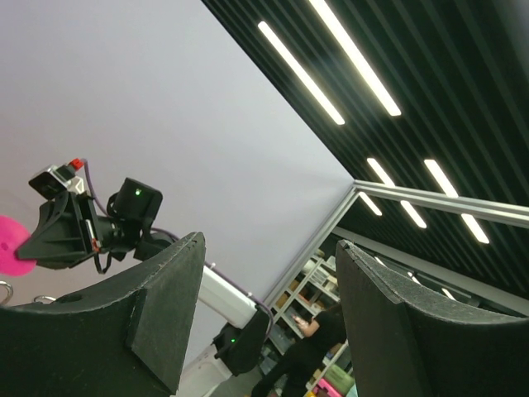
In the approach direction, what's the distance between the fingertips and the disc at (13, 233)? 120 millimeters ahead.
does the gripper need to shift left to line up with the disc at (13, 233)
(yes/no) Yes
